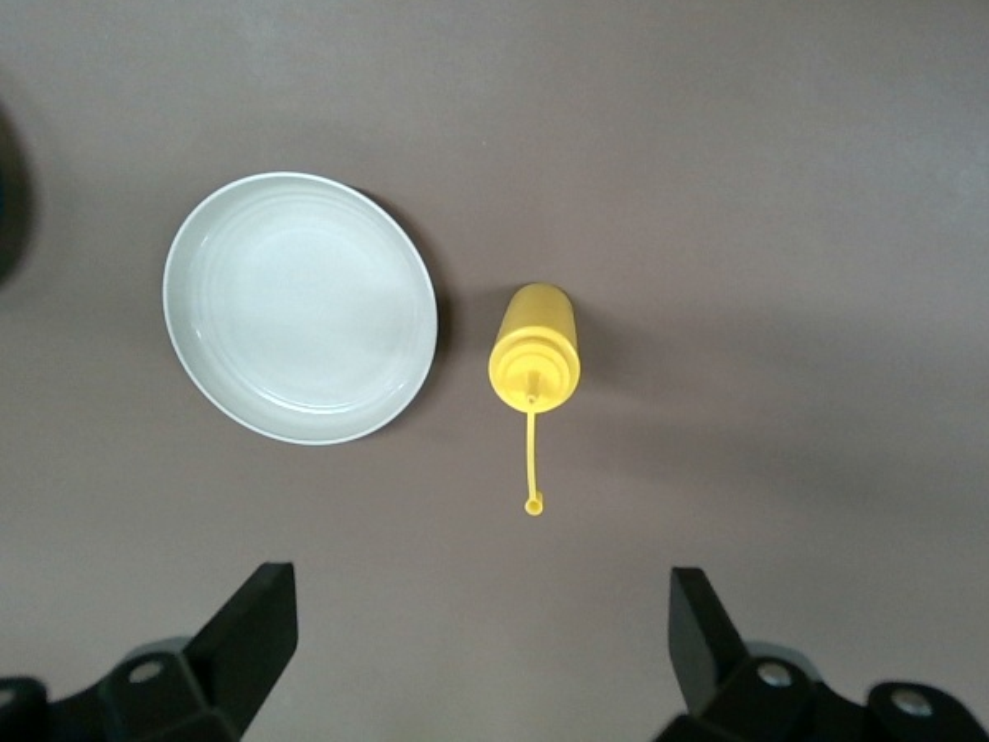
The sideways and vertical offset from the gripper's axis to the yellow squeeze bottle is 13 millimetres to the right and 33 millimetres up.
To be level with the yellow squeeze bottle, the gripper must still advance 157 millimetres.
